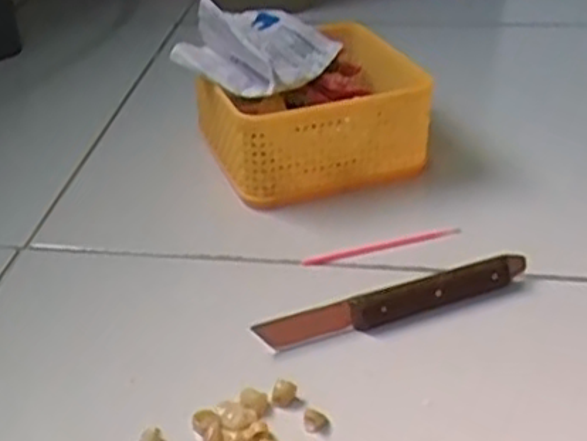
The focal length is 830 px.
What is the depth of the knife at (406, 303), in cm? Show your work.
Opposite edges: (262, 342), (527, 265)
Physical span parallel to the image plane ≈ 14.2 cm
Apparent span = √((527 − 262)² + (342 − 265)²) = 276 px
Depth = focal length × physical span / apparent span = 830 × 14.2 / 276 = 42.7 cm
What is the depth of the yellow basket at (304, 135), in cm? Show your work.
Opposite edges: (202, 137), (432, 83)
Physical span parallel to the image plane ≈ 16.1 cm
Apparent span = √((432 − 202)² + (137 − 83)²) = 236 px
Depth = focal length × physical span / apparent span = 830 × 16.1 / 236 = 56.6 cm
